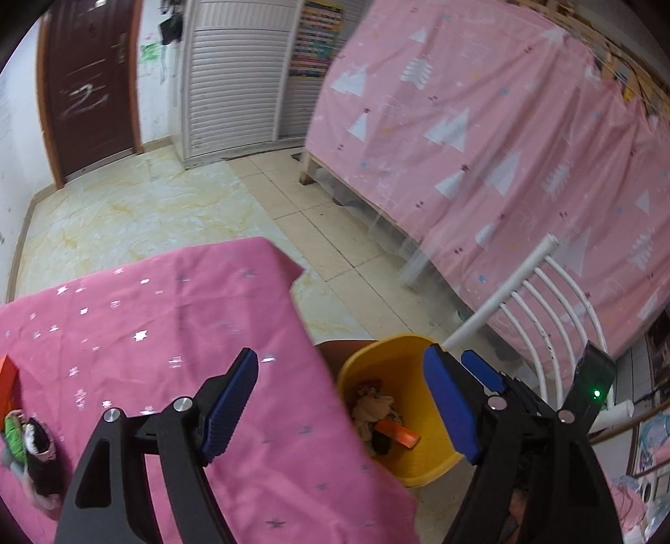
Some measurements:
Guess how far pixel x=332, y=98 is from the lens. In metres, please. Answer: Depth: 1.258 metres.
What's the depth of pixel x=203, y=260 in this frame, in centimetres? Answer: Roughly 27.0 centimetres from the viewpoint.
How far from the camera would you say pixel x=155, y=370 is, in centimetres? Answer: 18.5 centimetres, roughly.
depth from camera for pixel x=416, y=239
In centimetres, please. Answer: Maybe 119.0 centimetres.
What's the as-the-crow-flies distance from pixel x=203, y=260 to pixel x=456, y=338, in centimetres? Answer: 54.9 centimetres or so.
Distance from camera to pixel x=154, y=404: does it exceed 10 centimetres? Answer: Yes
